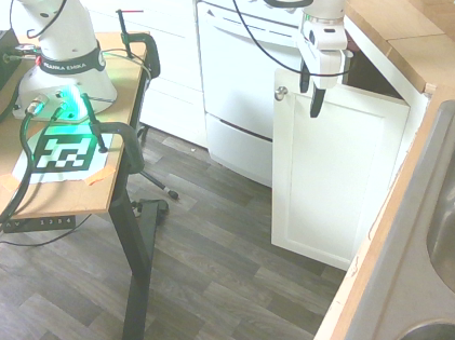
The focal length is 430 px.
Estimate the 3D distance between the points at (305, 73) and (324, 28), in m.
0.176
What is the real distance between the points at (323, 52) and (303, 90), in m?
0.202
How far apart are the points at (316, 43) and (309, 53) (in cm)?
9.3
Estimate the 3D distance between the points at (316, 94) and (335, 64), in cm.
10.1
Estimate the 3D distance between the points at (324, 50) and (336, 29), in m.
0.048
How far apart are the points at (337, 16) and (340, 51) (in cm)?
6.7
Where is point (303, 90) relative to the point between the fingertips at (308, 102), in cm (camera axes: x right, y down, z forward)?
-1.1, -2.8, 2.7
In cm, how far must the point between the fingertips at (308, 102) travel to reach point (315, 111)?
4.8
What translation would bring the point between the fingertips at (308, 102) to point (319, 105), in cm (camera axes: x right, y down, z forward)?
2.1, 0.8, -5.3
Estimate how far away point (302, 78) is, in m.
0.978
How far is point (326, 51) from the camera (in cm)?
80.5
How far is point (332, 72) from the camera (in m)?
0.815
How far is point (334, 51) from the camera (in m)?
0.809
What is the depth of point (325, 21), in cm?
81.2
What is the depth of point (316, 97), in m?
0.894
